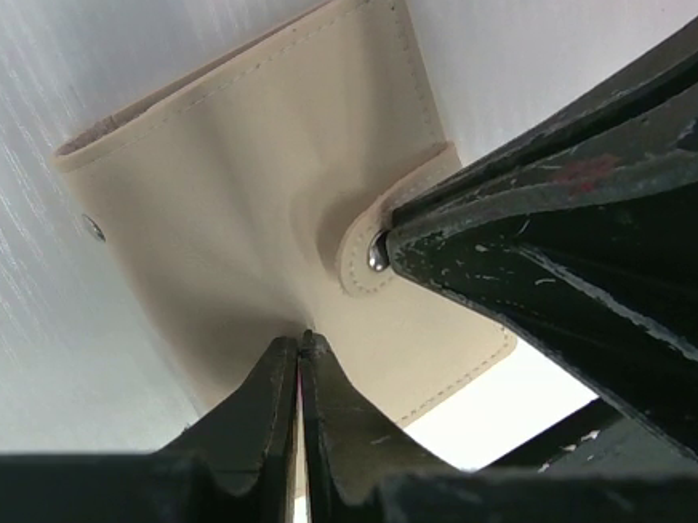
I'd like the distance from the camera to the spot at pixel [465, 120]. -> Depth: 16.8 centimetres.
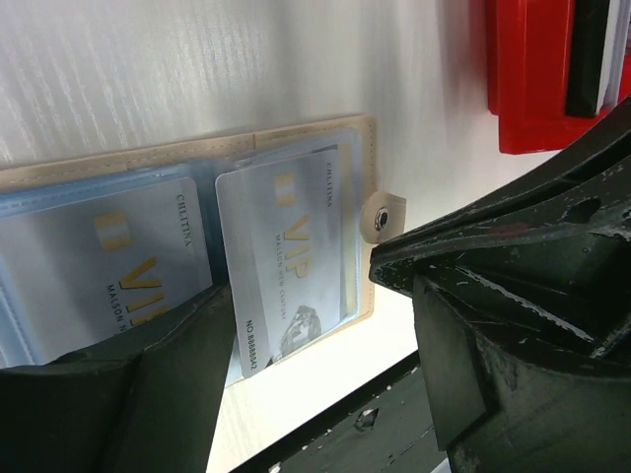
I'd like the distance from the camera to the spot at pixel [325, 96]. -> Depth: 15.1 centimetres.
